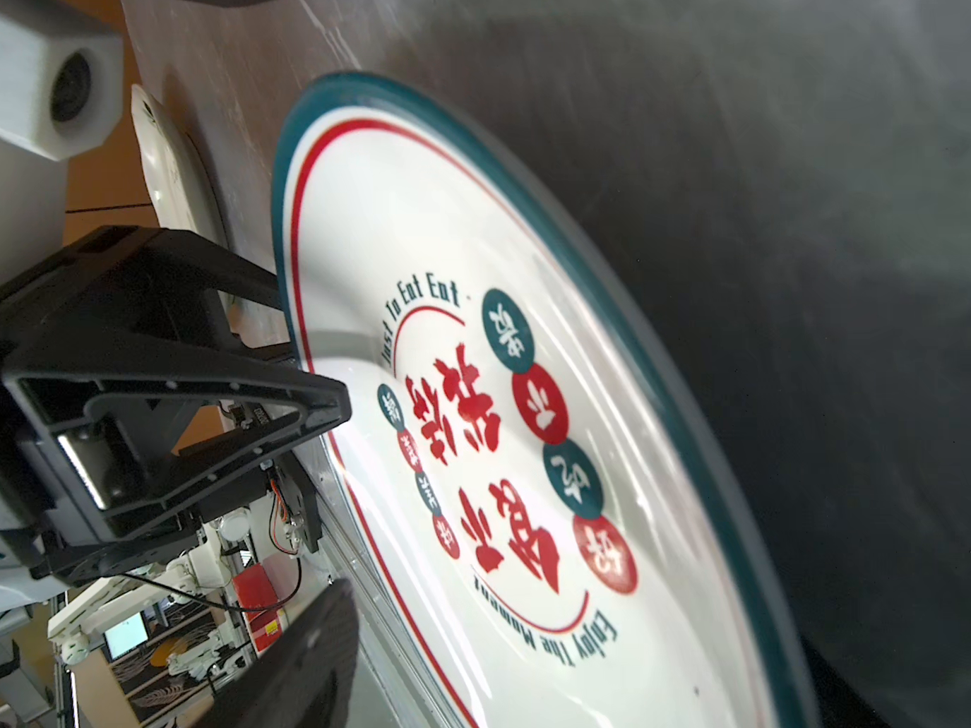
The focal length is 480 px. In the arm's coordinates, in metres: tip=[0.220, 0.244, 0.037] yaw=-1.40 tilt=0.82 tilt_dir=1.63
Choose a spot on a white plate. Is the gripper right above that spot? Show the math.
White plate: pixel (546, 498)
Going straight down, the gripper lands at: (602, 553)
Gap right in the image: about -0.020 m
Gap up in the image: about 0.001 m
Image right, in the arm's axes = (cos(yaw), sin(yaw)) = (cos(-1.40), sin(-1.40)) = (0.170, -0.985)
Image up, in the arm's axes = (-sin(yaw), cos(yaw)) = (0.985, 0.170)
Move = gap right * image right + gap up * image up = -0.020 * (0.170, -0.985) + 0.001 * (0.985, 0.170) = (-0.002, 0.020) m
Target = tip + move = (0.220, 0.244) + (-0.002, 0.020) = (0.218, 0.264) m
Distance to move = sqrt((-0.002)^2 + 0.020^2) = 0.02010 m
Lined up (within 0.02 m)? 0.02010 >= 0.02, so no
